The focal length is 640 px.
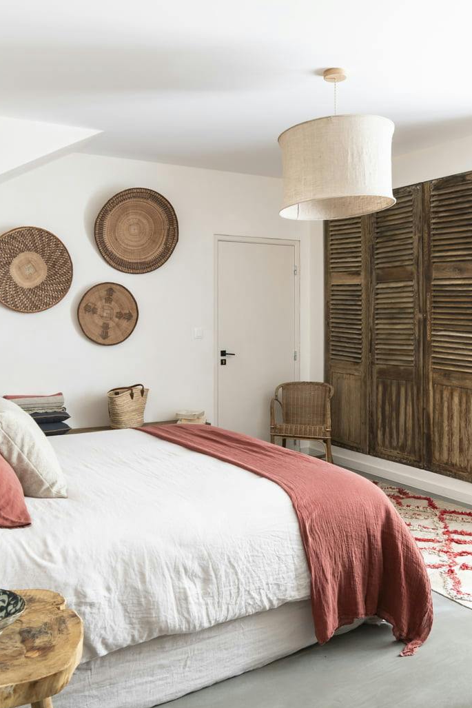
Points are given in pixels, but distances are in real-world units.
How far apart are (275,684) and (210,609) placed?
0.41 meters

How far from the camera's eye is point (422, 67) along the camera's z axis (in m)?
3.13

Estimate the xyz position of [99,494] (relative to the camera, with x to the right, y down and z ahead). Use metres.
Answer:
(-0.53, 0.54, 2.52)

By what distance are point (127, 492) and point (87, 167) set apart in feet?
9.72

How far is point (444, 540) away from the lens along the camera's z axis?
381cm

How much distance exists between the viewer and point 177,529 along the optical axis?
229 cm

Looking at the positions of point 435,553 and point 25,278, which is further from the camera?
point 25,278

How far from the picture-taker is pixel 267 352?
5.68 m

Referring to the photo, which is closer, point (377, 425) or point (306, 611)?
point (306, 611)

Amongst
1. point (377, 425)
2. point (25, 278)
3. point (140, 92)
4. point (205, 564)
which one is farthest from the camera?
point (377, 425)

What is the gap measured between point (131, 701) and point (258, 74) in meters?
2.77

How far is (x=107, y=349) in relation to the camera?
485 centimetres

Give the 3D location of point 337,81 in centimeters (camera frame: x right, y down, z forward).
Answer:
(52, -140, 324)

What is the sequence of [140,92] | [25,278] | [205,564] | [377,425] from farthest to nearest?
[377,425]
[25,278]
[140,92]
[205,564]

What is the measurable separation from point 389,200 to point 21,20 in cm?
180

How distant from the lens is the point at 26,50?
2.80m

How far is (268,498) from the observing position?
257 cm

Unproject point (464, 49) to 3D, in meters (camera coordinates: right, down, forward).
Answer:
(1.05, -1.41, 2.91)

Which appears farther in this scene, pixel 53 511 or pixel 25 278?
pixel 25 278

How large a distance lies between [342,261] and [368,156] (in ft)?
9.10

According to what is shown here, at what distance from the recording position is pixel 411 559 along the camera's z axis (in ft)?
8.76

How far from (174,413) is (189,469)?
7.52 feet

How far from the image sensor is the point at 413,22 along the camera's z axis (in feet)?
8.59
